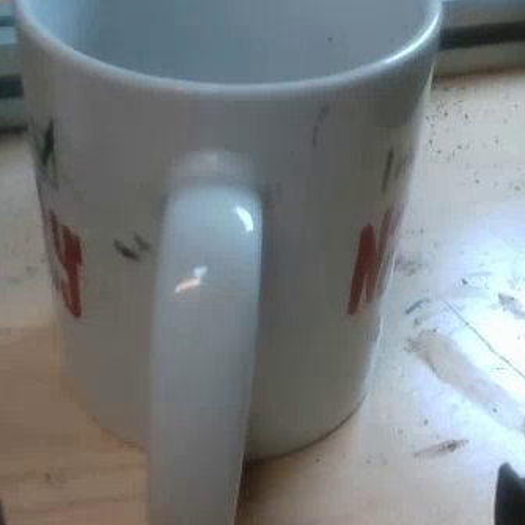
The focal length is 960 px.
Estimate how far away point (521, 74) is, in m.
0.38
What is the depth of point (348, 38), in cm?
21.7
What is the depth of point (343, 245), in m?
0.19
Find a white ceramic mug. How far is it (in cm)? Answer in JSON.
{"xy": [227, 120], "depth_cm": 16.4}
